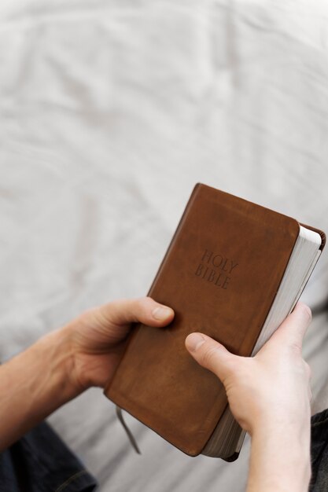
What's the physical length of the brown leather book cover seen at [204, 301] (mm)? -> ~200 millimetres
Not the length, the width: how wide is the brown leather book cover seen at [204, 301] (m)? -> ~0.095 metres
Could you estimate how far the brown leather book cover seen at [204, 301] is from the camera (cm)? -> ~76.0 centimetres
